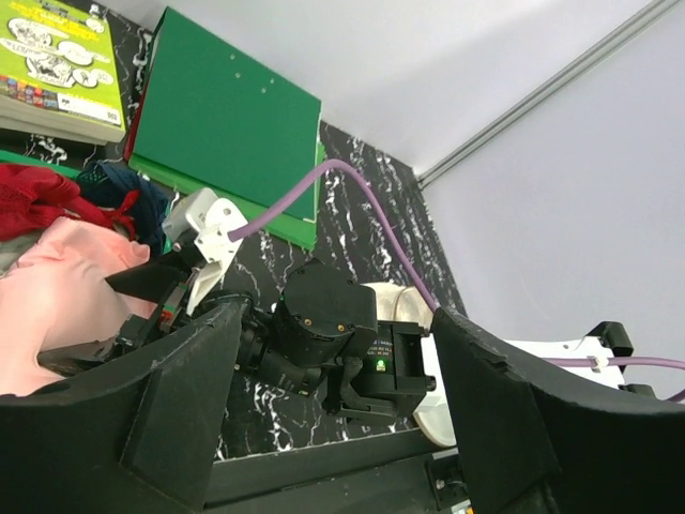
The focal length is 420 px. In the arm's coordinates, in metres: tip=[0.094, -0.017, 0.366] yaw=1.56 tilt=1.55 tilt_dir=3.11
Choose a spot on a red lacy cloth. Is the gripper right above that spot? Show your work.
Red lacy cloth: pixel (36, 195)
Spot straight below the gripper: (71, 474)
Error right in the image ≈ -0.122 m
Error up in the image ≈ 0.185 m
Image right, in the arm's axes = (cos(yaw), sin(yaw)) = (cos(1.56), sin(1.56)) = (0.011, 1.000)
Image up, in the arm's axes = (-sin(yaw), cos(yaw)) = (-1.000, 0.011)
Move = error right * image right + error up * image up = -0.122 * (0.011, 1.000) + 0.185 * (-1.000, 0.011) = (-0.186, -0.120) m
New position = tip + move = (0.094, -0.017) + (-0.186, -0.120) = (-0.092, -0.137) m
Distance to move = sqrt((-0.186)^2 + (-0.120)^2) = 0.221 m
Lined up (within 0.02 m)? 0.221 >= 0.02, so no
